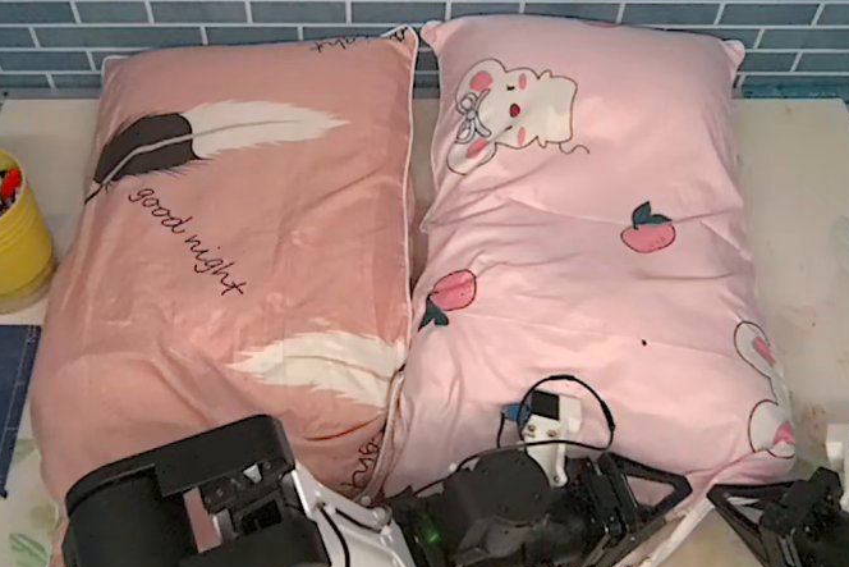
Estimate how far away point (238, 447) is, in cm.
52.6
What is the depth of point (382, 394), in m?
0.885
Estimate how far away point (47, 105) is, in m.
1.245
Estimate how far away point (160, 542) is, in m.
0.492
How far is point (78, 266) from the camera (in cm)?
97.8
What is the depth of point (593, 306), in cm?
87.9
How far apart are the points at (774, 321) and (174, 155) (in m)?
0.690
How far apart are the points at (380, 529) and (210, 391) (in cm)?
28.6
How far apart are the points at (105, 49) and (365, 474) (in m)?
0.656
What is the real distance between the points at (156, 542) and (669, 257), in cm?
60.4
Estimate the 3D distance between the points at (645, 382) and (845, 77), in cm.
65.0
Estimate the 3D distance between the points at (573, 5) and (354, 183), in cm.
37.2
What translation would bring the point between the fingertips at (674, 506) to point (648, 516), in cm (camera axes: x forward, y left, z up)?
-6.1, 3.8, 1.3
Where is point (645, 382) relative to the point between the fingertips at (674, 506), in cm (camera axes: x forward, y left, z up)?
5.1, 1.1, 9.3
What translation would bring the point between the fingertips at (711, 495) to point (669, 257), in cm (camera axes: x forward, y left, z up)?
16.1, -1.3, 18.2
